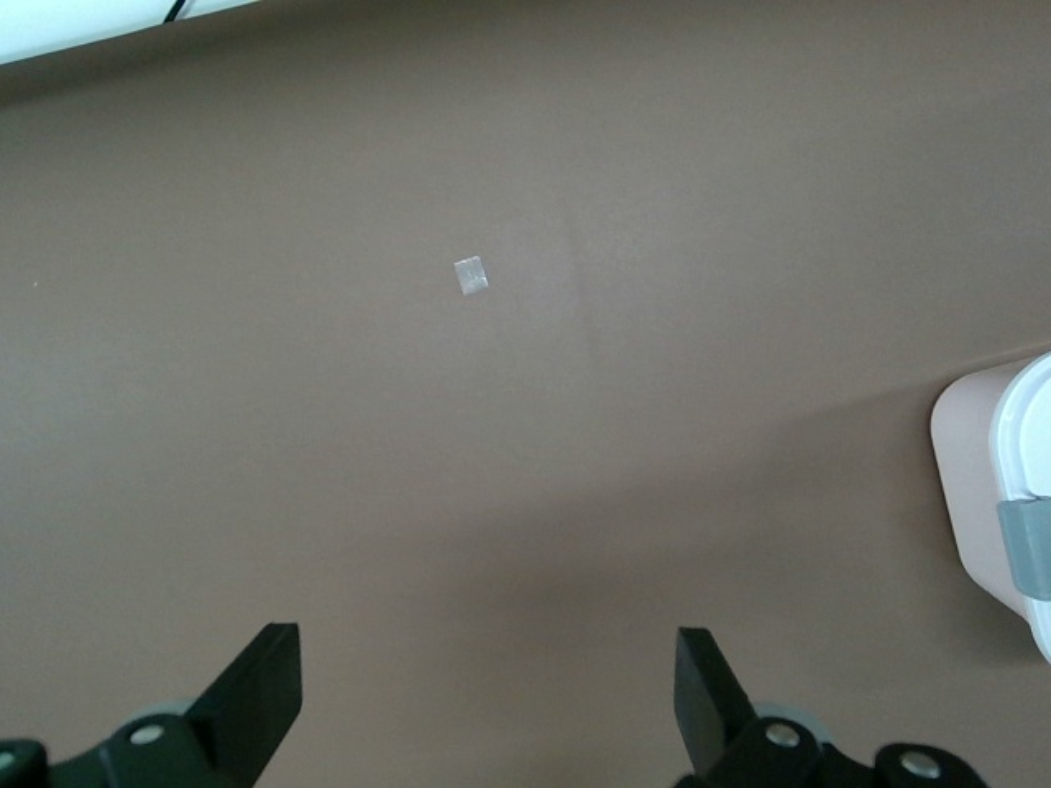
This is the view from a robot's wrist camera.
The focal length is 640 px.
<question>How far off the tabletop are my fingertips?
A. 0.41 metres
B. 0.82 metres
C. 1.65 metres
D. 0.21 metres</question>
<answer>A. 0.41 metres</answer>
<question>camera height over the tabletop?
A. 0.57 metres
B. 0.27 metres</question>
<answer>A. 0.57 metres</answer>
